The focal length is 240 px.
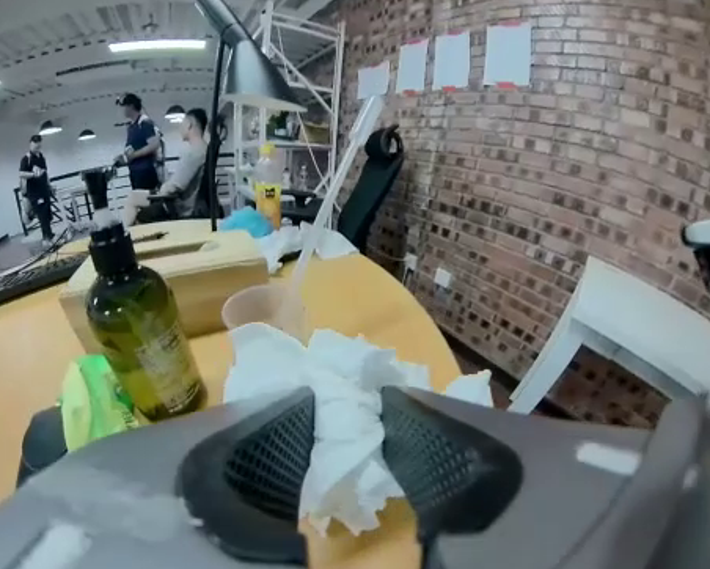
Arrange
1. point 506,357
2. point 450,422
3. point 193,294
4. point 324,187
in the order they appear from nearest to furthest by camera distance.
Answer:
point 450,422 → point 193,294 → point 506,357 → point 324,187

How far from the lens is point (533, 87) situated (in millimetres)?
660

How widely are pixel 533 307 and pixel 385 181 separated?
856 millimetres

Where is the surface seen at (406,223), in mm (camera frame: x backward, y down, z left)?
(-1418, -369, -316)

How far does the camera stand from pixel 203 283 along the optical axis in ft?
0.715

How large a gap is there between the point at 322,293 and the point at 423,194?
1.135 meters

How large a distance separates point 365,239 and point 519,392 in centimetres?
107.9

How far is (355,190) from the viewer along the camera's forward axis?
4.086ft

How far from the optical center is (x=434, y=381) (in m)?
0.232

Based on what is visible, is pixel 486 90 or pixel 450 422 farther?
pixel 486 90

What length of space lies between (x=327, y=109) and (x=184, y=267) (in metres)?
1.945

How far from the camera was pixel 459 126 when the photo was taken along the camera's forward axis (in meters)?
0.979

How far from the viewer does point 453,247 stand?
1205 millimetres

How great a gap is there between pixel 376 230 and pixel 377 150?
0.676 metres

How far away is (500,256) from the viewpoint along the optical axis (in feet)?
3.329

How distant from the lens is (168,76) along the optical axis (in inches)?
87.55

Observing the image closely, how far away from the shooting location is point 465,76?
2.795 ft

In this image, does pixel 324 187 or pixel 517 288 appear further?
pixel 324 187

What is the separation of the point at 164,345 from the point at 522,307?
1231 millimetres

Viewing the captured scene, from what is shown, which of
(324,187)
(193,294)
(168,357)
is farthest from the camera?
(324,187)

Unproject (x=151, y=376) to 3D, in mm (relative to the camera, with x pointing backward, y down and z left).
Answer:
(-120, 62, 130)

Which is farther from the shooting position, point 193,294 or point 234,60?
point 234,60

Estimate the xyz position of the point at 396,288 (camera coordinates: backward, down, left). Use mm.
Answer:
(-395, 7, -70)
